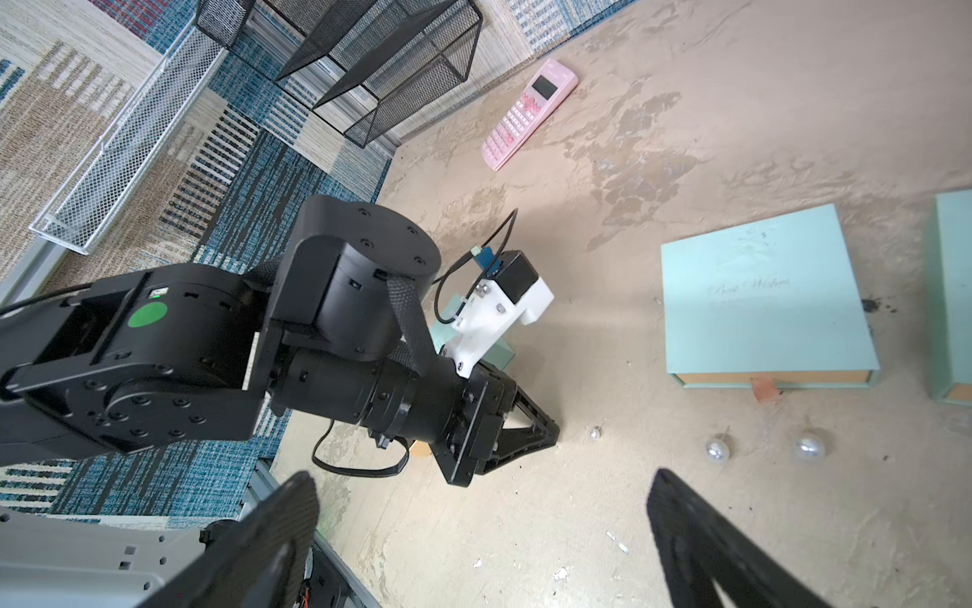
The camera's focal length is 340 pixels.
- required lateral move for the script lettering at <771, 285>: right
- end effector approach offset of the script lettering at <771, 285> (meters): 0.126
